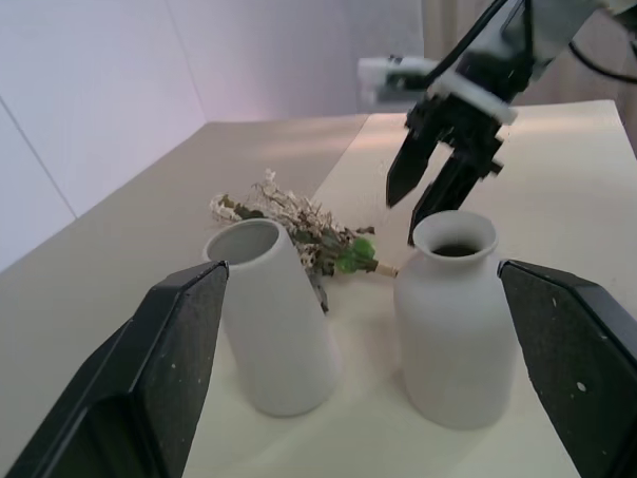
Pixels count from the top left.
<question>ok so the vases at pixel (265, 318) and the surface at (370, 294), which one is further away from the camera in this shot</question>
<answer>The surface at (370, 294)</answer>
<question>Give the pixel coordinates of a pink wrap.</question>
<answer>Pink wrap not found</answer>
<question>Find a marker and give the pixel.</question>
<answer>Marker not found</answer>
